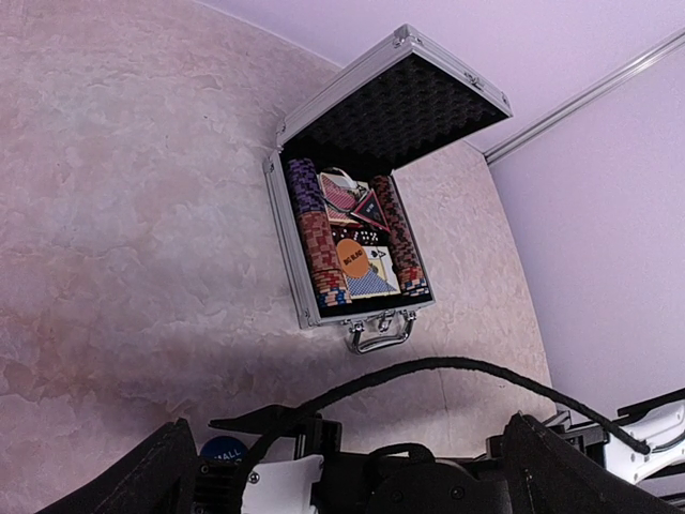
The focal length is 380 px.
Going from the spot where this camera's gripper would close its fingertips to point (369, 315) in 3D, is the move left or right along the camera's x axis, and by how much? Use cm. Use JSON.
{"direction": "right", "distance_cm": 2.8}

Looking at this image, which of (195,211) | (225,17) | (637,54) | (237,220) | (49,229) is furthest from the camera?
(637,54)

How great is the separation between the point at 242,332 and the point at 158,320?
0.267 ft

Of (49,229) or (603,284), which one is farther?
(603,284)

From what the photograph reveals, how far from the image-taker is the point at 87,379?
238 millimetres

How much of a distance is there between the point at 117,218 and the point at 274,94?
1.015ft

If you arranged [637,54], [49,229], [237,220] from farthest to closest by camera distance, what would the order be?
[637,54], [237,220], [49,229]

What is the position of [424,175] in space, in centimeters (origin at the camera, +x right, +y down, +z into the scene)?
(15.4, -15.8, 70.0)

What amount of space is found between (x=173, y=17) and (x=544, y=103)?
88.0cm

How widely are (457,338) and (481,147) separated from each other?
670 mm

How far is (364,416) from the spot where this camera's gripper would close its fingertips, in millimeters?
327

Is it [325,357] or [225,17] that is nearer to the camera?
[325,357]

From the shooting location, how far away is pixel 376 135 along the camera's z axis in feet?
1.442

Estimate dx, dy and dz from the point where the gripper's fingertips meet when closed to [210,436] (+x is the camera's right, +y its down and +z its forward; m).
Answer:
(-0.115, 0.102, 0.191)

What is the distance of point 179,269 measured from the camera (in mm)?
328

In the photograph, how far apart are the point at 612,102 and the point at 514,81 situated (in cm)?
30.4

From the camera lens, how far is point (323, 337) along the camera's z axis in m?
0.405

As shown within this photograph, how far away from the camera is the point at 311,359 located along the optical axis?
0.383 meters

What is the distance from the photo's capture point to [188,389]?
29.1 cm

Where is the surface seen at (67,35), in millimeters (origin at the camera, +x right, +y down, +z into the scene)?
(-332, -267, 314)

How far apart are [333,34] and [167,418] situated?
65.6 centimetres

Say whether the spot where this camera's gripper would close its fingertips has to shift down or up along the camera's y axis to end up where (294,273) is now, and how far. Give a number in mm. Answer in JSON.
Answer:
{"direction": "up", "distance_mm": 34}

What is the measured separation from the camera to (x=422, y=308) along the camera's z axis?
1.755 feet

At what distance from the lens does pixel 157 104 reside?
0.374 m

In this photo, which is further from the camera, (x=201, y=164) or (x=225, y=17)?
(x=225, y=17)

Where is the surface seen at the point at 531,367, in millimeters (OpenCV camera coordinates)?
(393, 230, 703)

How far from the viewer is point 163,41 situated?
0.410 meters
